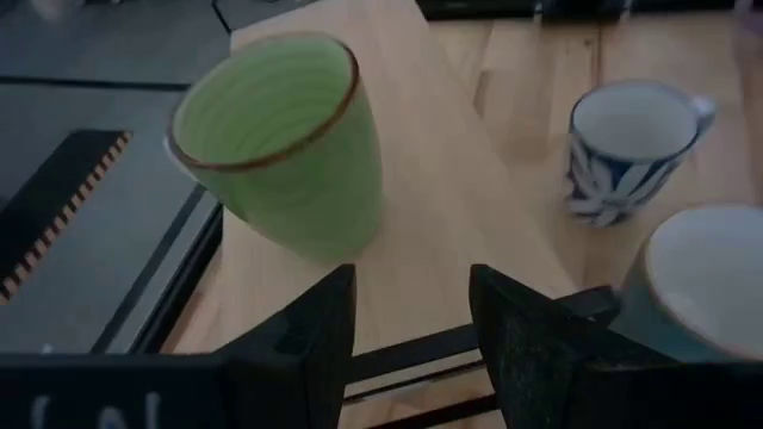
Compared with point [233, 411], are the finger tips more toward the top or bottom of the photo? Top
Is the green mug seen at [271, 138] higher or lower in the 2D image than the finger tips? Higher
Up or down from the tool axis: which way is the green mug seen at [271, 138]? Up
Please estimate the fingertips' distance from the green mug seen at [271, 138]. Approx. 135 millimetres
